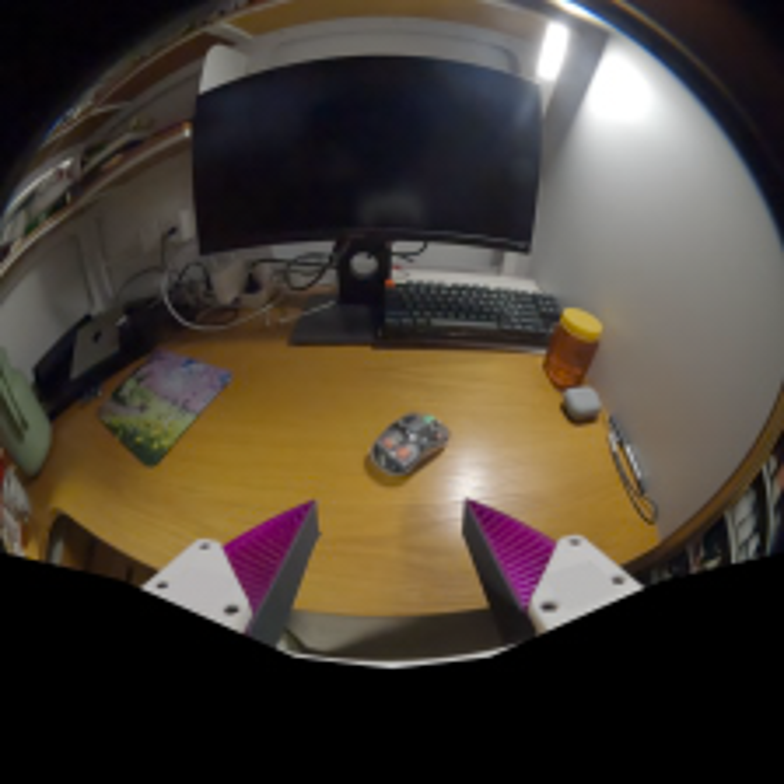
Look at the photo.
Input: Give your best guess for how wide the mouse is.
Output: 5.8 centimeters.
